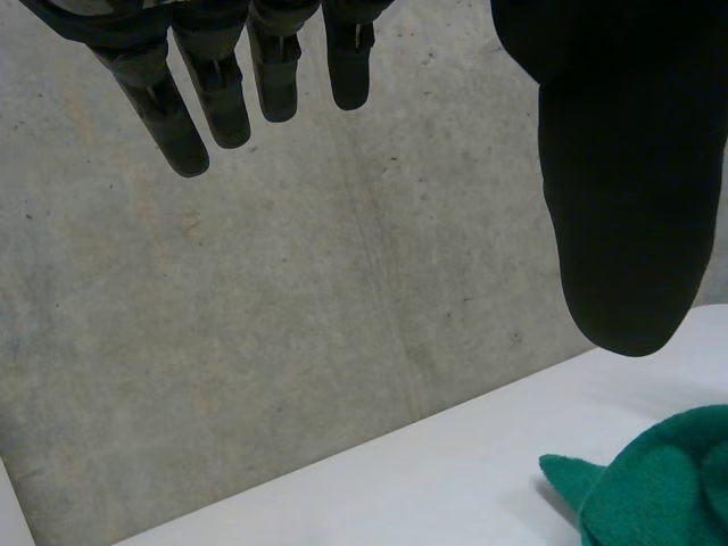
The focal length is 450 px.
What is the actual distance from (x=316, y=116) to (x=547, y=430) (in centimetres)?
57.0

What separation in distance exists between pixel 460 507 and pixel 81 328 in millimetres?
548

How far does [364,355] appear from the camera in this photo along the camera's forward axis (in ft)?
2.352

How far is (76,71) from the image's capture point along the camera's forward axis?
1.955ft

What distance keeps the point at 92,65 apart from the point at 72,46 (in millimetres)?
32

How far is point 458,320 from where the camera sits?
0.758 meters

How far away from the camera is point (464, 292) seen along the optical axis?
758mm

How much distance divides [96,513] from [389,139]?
2.303 ft

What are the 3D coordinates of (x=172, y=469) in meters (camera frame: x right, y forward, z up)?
(-0.282, 0.649, -0.282)

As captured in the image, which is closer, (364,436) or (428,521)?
(428,521)

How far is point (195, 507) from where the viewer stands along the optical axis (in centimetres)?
65.7

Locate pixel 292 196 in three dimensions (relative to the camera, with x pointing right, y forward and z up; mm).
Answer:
(-109, 678, 122)

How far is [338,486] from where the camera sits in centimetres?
61.9

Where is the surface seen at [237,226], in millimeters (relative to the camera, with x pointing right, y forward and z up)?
(-189, 659, 74)

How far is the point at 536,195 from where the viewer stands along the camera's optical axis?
0.787m

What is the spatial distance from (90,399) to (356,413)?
38.6 centimetres

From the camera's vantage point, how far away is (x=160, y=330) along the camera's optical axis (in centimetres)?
63.7

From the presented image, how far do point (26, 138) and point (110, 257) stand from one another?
0.609ft

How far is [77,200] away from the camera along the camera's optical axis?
0.603 metres
